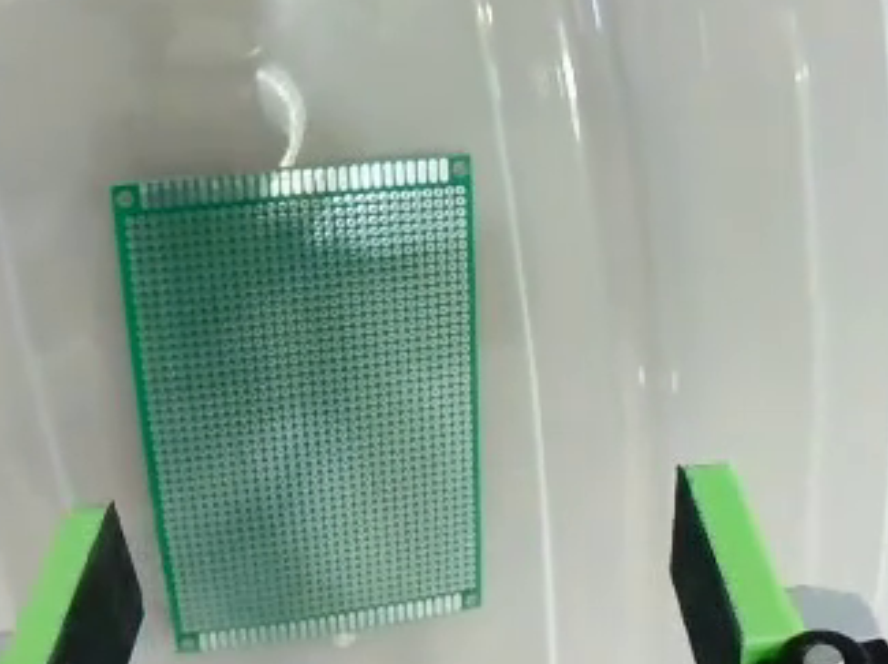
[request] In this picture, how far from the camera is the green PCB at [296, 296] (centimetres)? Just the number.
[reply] 22.4
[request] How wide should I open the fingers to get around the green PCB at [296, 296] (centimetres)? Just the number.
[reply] 8.0
